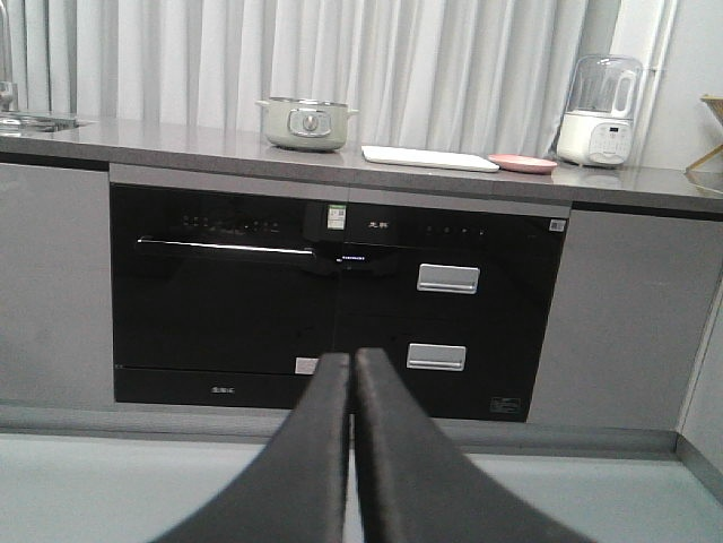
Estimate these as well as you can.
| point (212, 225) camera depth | 1.430 m |
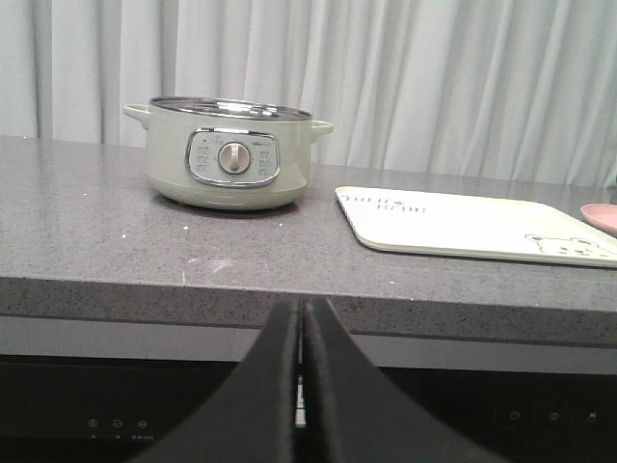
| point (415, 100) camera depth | 1.041 m |
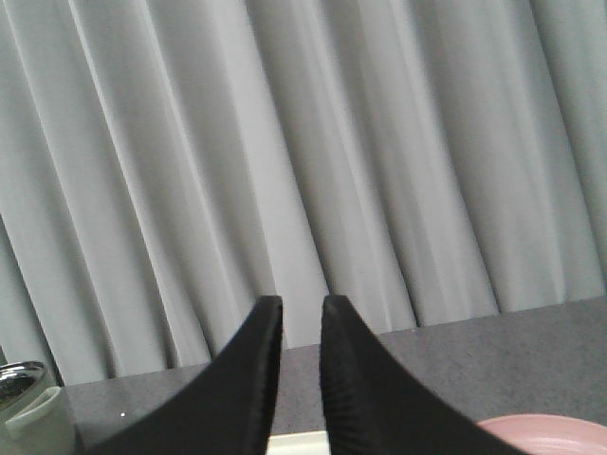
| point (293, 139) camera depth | 0.774 m |
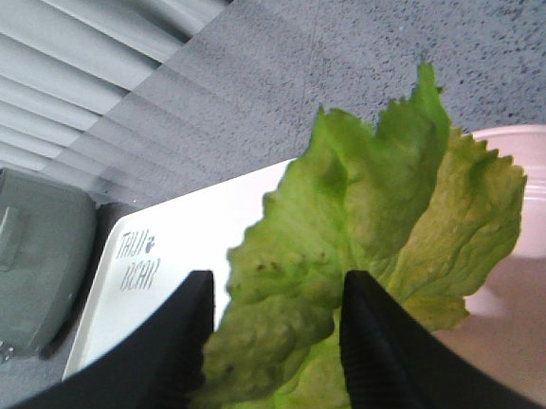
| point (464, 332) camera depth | 0.191 m |
